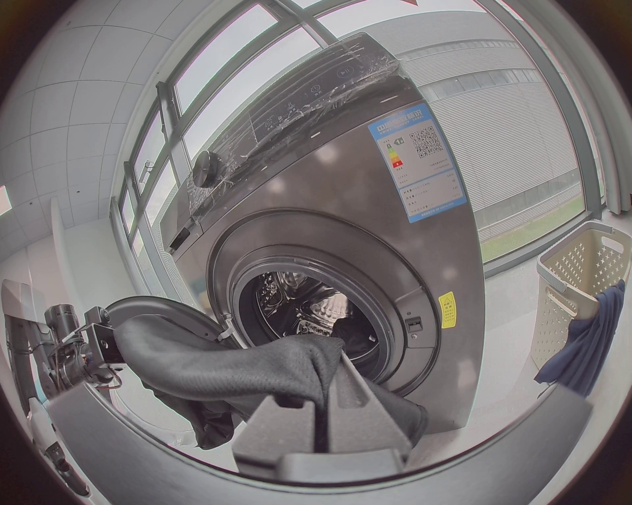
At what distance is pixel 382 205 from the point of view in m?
0.168

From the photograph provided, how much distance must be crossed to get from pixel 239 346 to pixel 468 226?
0.497 m

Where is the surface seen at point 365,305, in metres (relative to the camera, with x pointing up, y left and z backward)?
(-0.071, -0.064, -0.217)

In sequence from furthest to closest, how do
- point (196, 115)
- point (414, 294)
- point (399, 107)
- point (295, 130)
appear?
point (196, 115), point (414, 294), point (295, 130), point (399, 107)

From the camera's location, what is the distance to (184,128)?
3.665ft

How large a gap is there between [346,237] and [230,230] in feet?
0.600

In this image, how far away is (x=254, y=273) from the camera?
26.8cm

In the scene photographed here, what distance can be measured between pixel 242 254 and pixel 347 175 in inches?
8.23

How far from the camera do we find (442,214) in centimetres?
14.8

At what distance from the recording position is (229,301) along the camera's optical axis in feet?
1.093

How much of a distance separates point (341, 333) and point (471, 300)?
1.261ft

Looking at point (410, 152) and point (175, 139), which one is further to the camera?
point (175, 139)

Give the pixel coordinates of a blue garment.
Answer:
[586, 341]

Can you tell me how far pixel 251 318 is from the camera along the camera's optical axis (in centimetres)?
37.2

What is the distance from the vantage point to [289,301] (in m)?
0.658

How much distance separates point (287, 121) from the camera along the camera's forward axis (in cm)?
16.1

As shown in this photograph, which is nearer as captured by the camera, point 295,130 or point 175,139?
point 295,130

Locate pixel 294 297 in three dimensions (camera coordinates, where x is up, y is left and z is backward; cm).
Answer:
(-17.7, 8.5, -65.0)
